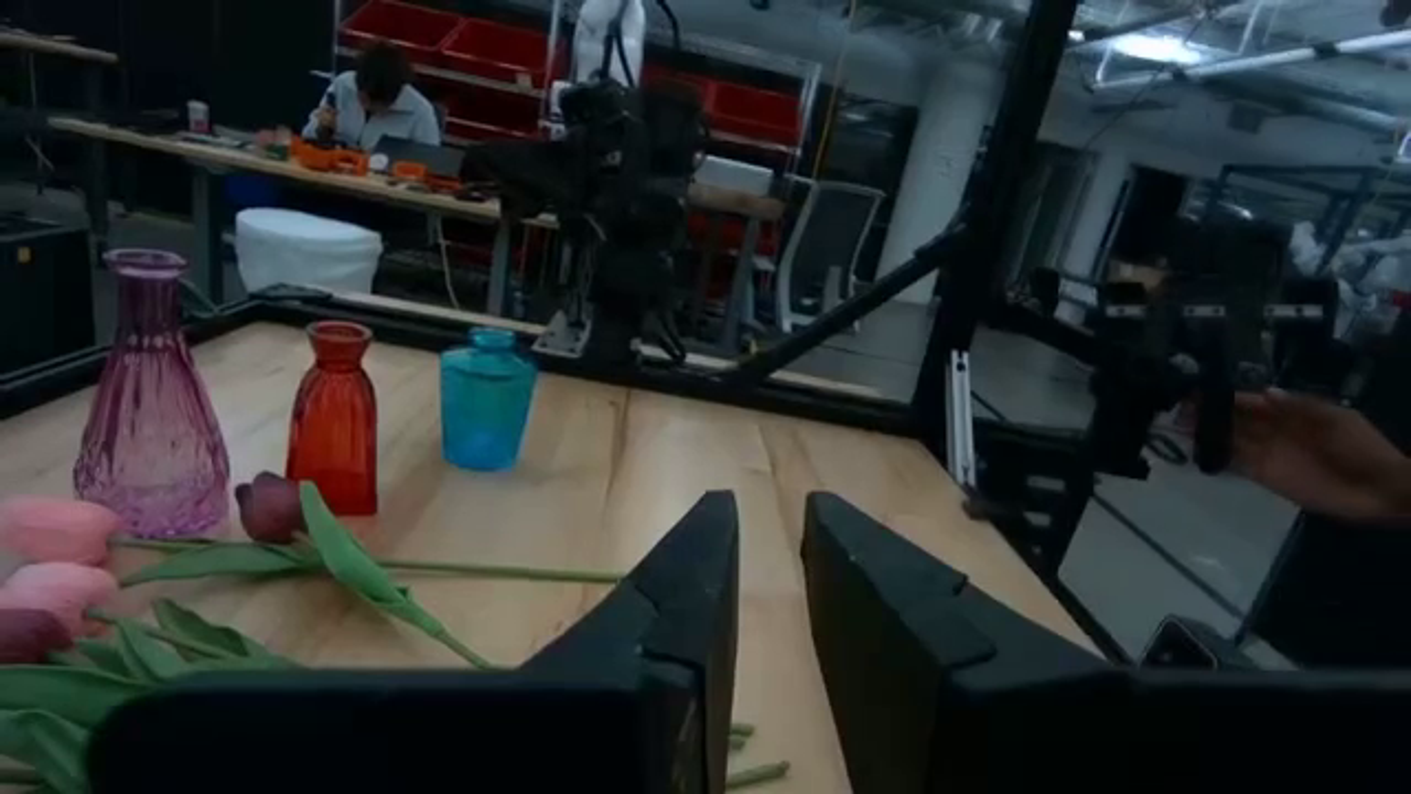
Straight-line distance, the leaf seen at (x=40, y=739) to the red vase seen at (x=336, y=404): 0.212 metres.
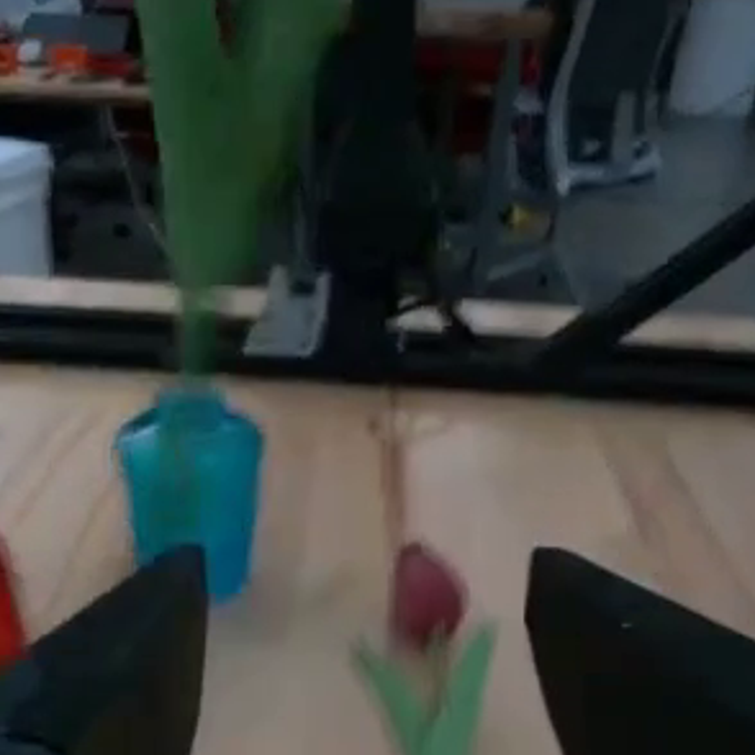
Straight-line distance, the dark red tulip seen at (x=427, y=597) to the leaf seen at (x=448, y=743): 0.067 metres.
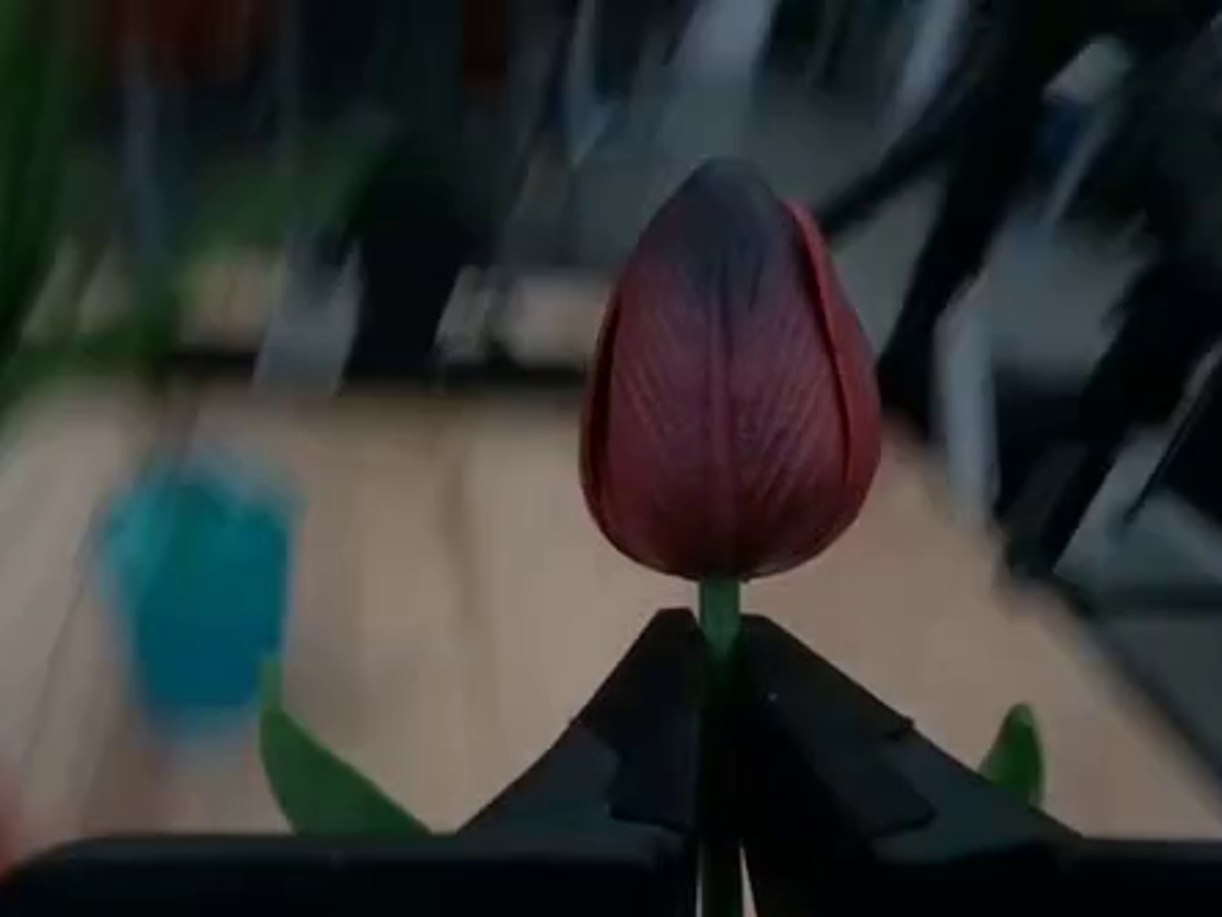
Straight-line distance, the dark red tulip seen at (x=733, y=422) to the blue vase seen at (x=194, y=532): 0.273 metres.
